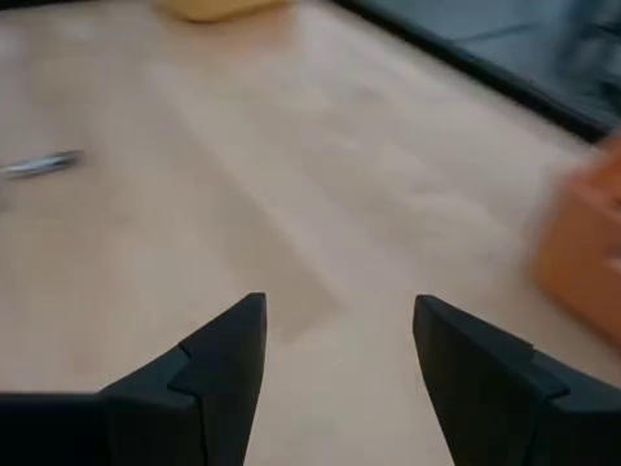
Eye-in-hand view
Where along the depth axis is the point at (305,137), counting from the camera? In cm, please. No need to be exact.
about 36 cm

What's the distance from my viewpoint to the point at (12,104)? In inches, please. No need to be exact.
about 14 in

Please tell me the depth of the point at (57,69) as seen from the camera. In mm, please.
about 407 mm

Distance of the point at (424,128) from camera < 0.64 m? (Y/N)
Y

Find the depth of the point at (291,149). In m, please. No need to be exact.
about 0.35 m

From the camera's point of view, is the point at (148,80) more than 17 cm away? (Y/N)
Y

